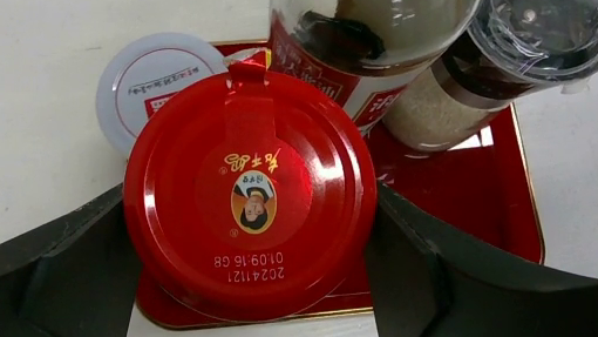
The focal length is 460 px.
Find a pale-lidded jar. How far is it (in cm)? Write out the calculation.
Location: (153, 83)
Opposite edges: (100, 124), (198, 37)
Span in the image = sqrt((198 - 100)**2 + (124 - 37)**2) = 131 px
Actual span ~ 5.7 cm
Distance = focal length * actual span / span in the image = 460 * 5.7 / 131 = 20.0 cm
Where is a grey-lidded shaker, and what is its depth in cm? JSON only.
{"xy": [542, 13], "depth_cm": 16.9}
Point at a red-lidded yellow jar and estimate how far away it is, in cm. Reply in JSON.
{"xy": [250, 191], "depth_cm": 11.6}
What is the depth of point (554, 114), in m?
0.305
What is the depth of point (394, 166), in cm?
28.9
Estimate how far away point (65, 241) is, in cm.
9.1
